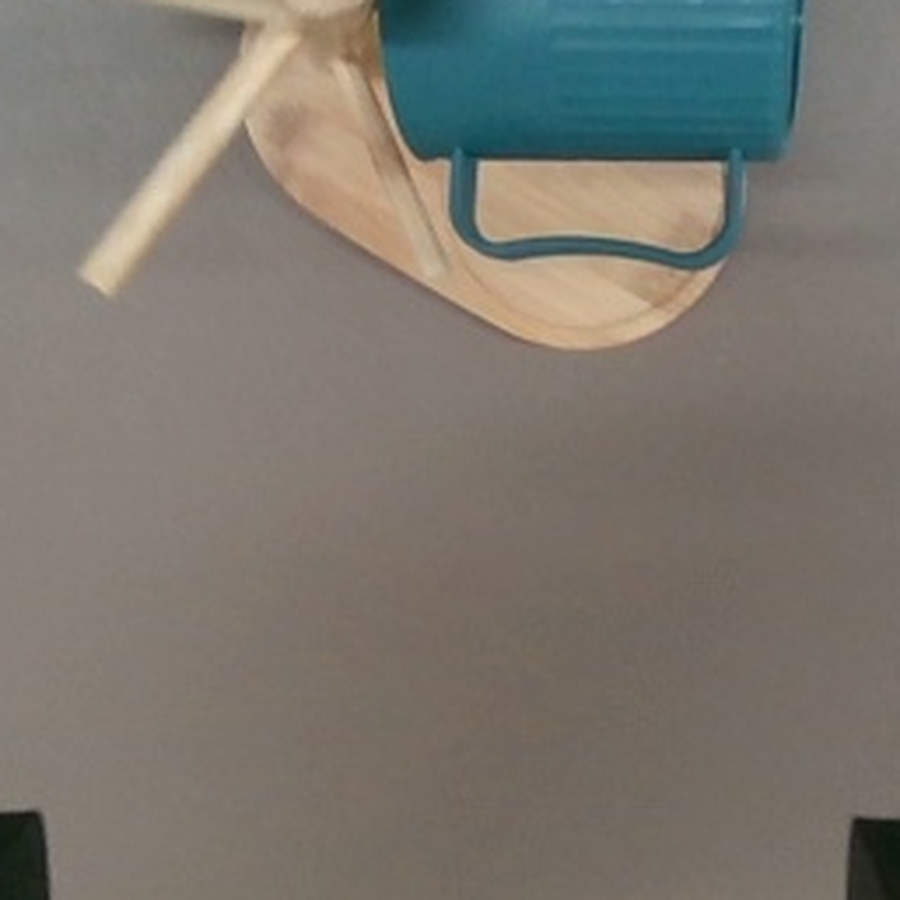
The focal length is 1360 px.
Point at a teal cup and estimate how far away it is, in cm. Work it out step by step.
Position in the image: (586, 1)
Edges: (382, 51), (795, 61)
Apparent size = sqrt((795 - 382)^2 + (61 - 51)^2) = 413 px
Actual size ≈ 9.9 cm
Depth = focal length * actual size / apparent size = 1360 * 9.9 / 413 = 32.6 cm
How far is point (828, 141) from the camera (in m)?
0.587
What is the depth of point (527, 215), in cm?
56.6
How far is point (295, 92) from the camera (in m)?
0.545
